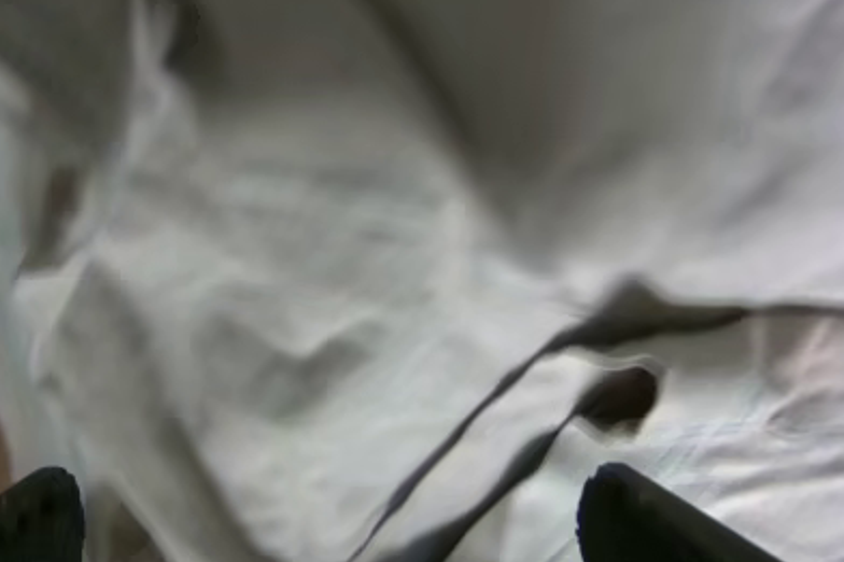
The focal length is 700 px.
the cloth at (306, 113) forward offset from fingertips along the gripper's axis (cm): 5.8
